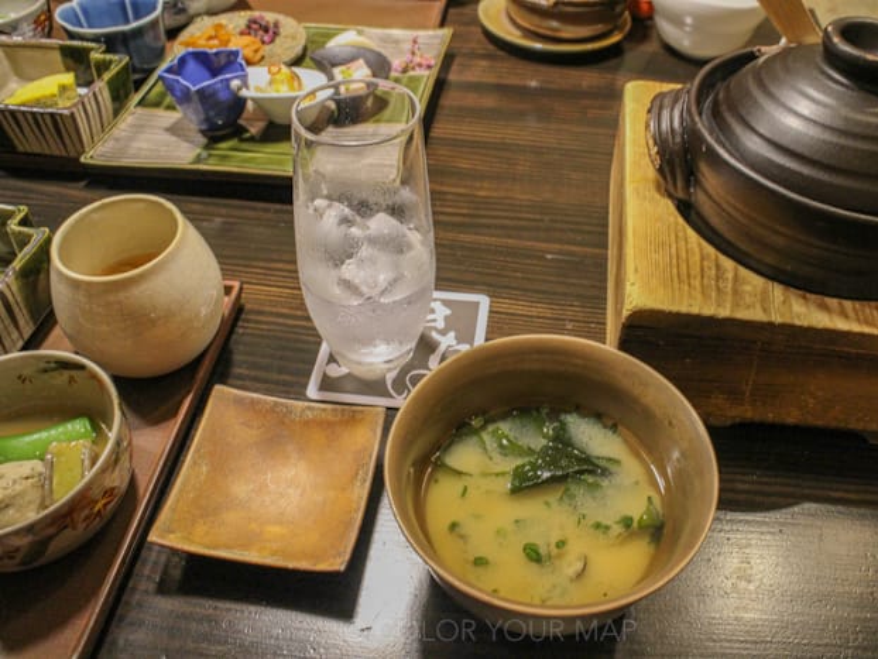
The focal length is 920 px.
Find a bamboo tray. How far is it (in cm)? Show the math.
Location: (253, 140)
Endpoints: (86, 168), (445, 52)
Apparent size = √((445 - 86)² + (168 - 52)²) = 377 px
Physical size ≈ 28.2 cm
Depth = focal length × physical size / apparent size = 920 × 28.2 / 377 = 68.8 cm
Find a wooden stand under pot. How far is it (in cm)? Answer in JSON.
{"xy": [785, 326], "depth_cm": 46.1}
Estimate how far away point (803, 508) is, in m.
0.485
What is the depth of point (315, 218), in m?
0.486
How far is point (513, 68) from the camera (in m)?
0.818
